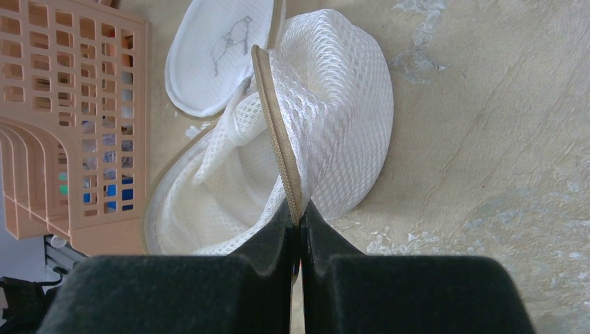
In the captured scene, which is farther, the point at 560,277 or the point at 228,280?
the point at 560,277

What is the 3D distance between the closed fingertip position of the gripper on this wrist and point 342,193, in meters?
0.042

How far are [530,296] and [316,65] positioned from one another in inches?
6.86

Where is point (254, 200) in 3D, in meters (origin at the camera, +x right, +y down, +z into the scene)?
(-0.038, 0.024, 0.250)

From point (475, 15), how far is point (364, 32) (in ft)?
0.210

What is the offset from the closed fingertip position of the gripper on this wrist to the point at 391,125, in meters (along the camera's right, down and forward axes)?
(0.061, -0.046, 0.048)

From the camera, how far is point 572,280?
0.152m

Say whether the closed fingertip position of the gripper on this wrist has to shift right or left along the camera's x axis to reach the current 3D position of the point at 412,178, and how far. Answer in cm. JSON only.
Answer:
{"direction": "right", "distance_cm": 7.5}

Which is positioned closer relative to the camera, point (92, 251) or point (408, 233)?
point (408, 233)

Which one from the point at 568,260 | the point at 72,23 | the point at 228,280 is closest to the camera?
the point at 228,280

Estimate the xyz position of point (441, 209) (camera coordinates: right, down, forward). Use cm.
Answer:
(8.8, 2.4, 18.8)

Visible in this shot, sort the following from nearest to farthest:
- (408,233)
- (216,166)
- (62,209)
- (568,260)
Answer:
(568,260) → (408,233) → (216,166) → (62,209)

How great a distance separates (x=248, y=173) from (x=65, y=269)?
0.602 m

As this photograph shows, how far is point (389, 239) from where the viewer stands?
0.209 metres

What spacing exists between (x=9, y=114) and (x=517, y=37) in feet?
1.349

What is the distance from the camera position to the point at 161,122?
1.217 feet

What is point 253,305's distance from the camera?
4.0 cm

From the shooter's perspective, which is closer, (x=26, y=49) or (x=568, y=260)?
(x=568, y=260)

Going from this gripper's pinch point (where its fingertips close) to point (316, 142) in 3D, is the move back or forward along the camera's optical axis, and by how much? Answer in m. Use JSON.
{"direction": "back", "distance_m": 0.019}

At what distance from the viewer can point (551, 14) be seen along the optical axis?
15.1 cm

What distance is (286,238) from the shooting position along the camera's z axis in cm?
9.3

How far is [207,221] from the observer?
22.5cm

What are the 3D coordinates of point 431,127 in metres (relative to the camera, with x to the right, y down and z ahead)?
(0.082, -0.027, 0.188)

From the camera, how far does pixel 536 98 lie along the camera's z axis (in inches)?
6.17

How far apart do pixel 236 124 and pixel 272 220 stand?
0.113 m

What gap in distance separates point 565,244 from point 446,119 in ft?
0.294

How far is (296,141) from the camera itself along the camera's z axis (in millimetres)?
123
